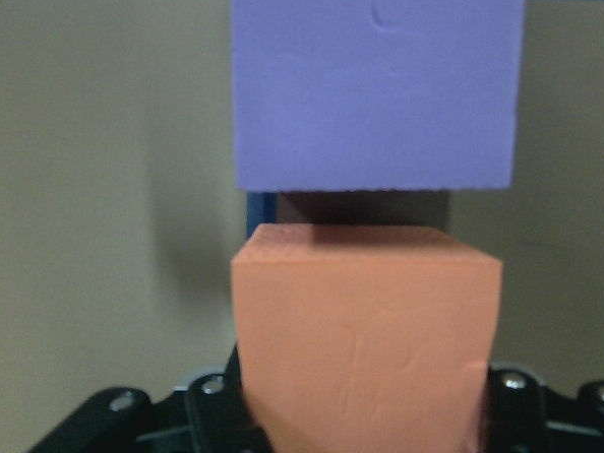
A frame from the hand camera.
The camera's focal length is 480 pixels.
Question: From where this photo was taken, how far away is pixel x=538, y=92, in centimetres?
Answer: 15.7 cm

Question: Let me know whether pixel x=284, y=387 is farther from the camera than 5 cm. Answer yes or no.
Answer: yes

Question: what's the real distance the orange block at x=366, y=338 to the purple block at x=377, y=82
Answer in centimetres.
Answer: 5.6 cm

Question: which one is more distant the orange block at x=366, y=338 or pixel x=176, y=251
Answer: pixel x=176, y=251

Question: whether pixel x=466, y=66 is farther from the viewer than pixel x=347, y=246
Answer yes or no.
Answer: no

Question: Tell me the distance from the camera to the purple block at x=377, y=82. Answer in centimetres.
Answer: 9.7 cm

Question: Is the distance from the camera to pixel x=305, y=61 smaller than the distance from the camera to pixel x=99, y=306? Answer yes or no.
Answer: yes

